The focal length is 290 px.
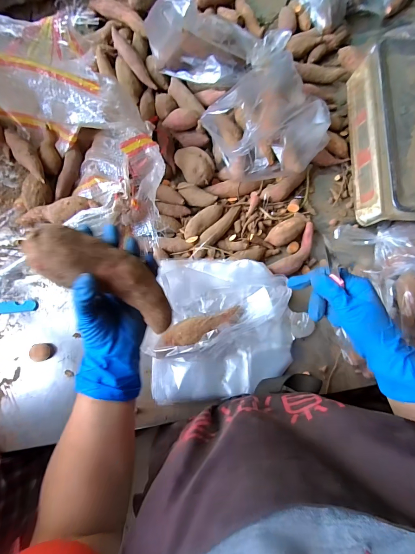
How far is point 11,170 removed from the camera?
580mm

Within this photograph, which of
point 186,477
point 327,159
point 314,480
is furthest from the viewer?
point 327,159

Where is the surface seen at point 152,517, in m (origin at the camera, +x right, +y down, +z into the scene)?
(-0.041, 0.180, 0.217)

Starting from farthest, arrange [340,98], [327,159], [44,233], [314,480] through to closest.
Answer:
[340,98]
[327,159]
[44,233]
[314,480]

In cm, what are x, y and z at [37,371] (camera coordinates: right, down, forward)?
(-29.3, 16.2, 50.0)

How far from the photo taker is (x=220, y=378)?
49.2 centimetres

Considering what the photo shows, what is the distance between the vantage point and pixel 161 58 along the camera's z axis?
1.765 ft

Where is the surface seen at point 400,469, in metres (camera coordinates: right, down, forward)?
(0.133, 0.133, 0.200)

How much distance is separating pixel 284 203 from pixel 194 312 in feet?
0.894

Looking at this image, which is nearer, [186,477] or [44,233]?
[186,477]

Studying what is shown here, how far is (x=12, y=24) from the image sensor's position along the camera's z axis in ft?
1.397

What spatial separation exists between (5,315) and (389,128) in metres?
0.746

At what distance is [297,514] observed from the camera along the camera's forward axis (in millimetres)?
173

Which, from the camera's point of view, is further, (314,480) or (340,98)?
(340,98)

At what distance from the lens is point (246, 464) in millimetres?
210

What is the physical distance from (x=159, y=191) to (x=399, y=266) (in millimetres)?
435

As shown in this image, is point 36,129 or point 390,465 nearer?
point 390,465

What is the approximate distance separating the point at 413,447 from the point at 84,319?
0.966 ft

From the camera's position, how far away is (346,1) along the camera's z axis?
0.641m

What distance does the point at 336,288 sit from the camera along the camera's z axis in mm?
325

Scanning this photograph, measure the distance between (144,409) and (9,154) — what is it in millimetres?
553

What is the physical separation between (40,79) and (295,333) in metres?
0.565

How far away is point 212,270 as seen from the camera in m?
0.488
